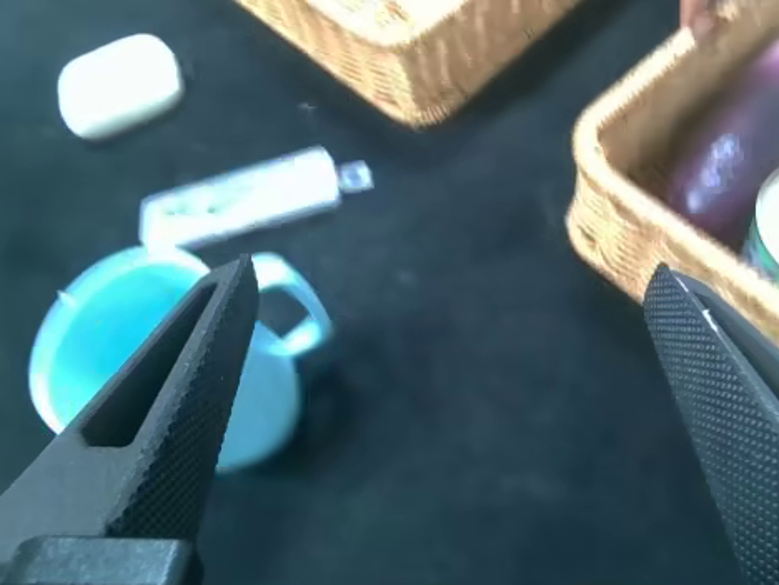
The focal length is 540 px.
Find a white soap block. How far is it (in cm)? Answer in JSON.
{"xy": [120, 82], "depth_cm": 38.8}
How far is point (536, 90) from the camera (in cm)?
33.6
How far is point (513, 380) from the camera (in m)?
0.264
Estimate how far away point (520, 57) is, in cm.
35.0
